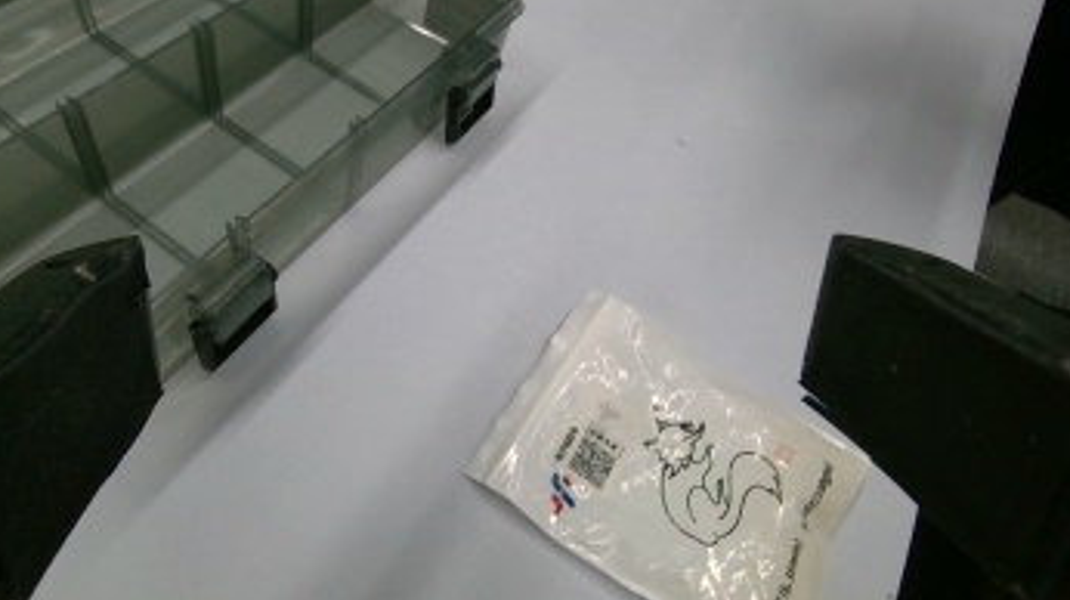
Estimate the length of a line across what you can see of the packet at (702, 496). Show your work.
True size ≈ 9.7 cm
Endpoints: (524, 383), (822, 572)
Size in pixels = sqrt((822 - 524)^2 + (572 - 383)^2) = 353 px
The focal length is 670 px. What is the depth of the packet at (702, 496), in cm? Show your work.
Depth = focal length * true size / size in pixels = 670 * 9.7 / 353 = 18.4 cm
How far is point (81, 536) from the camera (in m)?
0.16
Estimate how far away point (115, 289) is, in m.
0.08
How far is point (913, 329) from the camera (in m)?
0.07
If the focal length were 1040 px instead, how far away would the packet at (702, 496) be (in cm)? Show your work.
Depth = focal length * true size / size in pixels = 1040 * 9.7 / 353 = 28.6 cm
